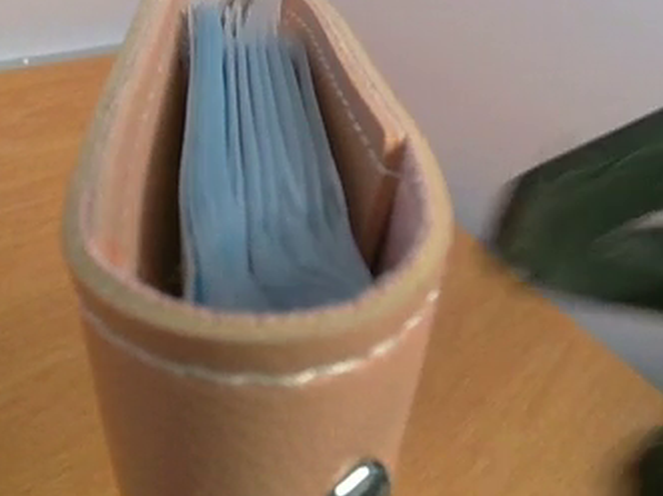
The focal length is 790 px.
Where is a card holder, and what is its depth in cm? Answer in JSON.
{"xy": [239, 413], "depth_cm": 4.0}
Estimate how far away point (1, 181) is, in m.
0.639
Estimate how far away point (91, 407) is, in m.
0.509
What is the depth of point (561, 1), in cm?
74.5
